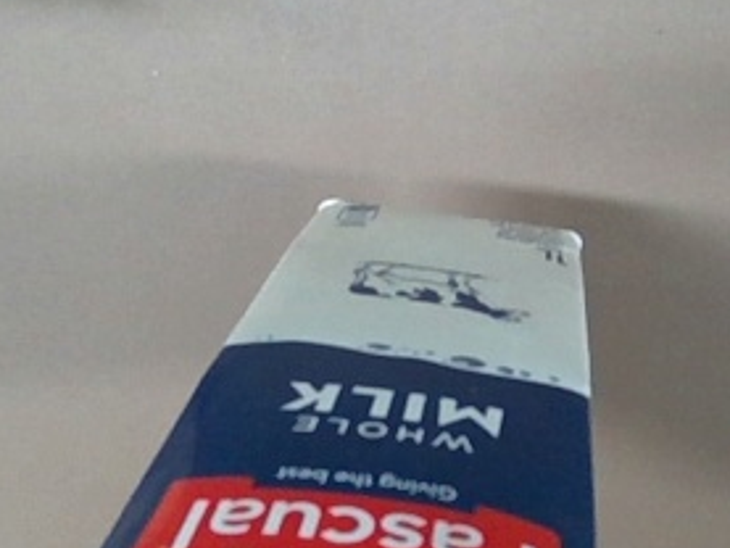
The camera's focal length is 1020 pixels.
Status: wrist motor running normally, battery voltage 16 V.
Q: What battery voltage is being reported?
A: The battery voltage is reported as 16 V.
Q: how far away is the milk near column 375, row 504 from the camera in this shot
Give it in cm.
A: 13.5 centimetres
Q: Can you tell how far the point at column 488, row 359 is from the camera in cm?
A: 18.3 centimetres
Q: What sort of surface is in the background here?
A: A plain, beige-grey surface
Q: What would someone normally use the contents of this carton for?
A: Drinking or cooking
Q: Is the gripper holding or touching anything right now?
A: I can't see the gripper in this view, so I can't tell whether it's holding anything.
